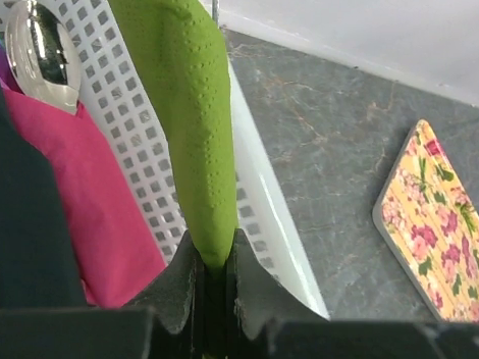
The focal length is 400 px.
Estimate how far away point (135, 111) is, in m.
0.241
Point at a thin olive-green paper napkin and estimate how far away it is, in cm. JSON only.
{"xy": [174, 42], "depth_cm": 8.9}
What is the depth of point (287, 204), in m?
0.376
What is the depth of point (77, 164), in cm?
23.0
